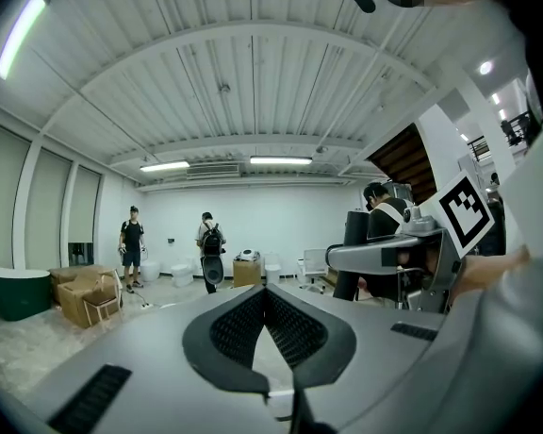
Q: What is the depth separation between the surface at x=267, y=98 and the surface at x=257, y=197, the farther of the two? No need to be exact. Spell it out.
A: Two hundred twenty-one centimetres.
